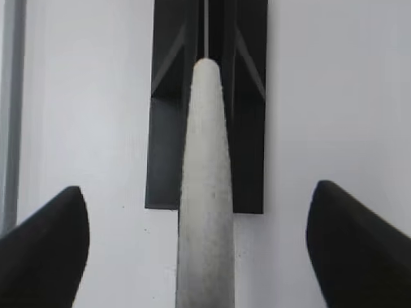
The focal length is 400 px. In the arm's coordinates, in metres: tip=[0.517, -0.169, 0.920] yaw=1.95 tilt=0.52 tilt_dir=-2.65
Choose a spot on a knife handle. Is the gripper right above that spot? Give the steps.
Knife handle: at (204, 212)
Spot straight below the gripper: (201, 212)
Gap right in the picture: about 0.001 m
Gap up in the picture: about 0.000 m
Picture right, in the arm's axes = (cos(yaw), sin(yaw)) = (cos(1.95), sin(1.95)) = (-0.370, 0.929)
Picture up, in the arm's axes = (-sin(yaw), cos(yaw)) = (-0.929, -0.370)
Move = gap right * picture right + gap up * picture up = 0.001 * (-0.370, 0.929) + 0.000 * (-0.929, -0.370) = (0.000, 0.001) m
Goal = tip + move = (0.517, -0.169) + (0.000, 0.001) = (0.517, -0.168) m
Length of the move = sqrt(0.000^2 + 0.001^2) = 0.001 m
Lined up (within 0.02 m)? 0.001 < 0.02, so yes
